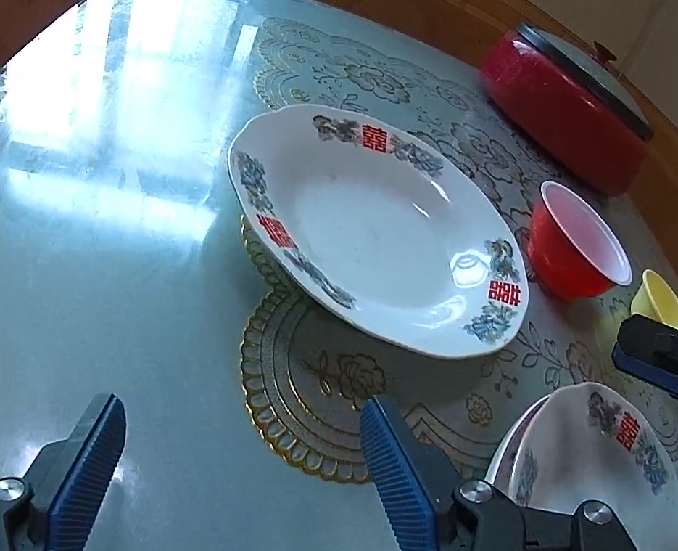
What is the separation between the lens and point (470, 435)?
0.232 meters

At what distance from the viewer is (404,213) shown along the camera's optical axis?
313mm

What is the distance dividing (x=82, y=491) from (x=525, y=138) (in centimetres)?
70.3

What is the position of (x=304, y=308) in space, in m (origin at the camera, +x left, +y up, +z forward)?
(0.018, -0.018, 0.236)

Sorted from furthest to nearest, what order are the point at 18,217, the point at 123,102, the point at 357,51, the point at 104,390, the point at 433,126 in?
the point at 357,51 → the point at 433,126 → the point at 123,102 → the point at 18,217 → the point at 104,390

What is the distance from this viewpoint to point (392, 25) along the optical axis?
4.170 ft

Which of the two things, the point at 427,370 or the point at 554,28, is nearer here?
the point at 427,370

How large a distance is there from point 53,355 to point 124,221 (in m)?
0.089

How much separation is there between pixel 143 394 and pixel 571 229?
39.6 centimetres

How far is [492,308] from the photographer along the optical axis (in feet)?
0.832

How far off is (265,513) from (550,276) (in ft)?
0.985

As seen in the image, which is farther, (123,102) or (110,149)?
(123,102)

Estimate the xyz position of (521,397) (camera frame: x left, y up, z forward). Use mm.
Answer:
(-122, -77, 268)

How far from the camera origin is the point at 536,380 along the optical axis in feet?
0.935

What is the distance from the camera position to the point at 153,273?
0.207 meters

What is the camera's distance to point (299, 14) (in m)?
0.580

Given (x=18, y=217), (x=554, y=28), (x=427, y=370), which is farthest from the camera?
(x=554, y=28)

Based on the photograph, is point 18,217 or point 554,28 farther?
point 554,28

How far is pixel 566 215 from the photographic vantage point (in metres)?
0.392

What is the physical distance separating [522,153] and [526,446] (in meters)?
0.486

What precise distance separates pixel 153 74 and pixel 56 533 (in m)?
0.361

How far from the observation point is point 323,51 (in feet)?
1.656

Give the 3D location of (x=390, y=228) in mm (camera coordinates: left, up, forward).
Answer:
(-35, 31, 297)
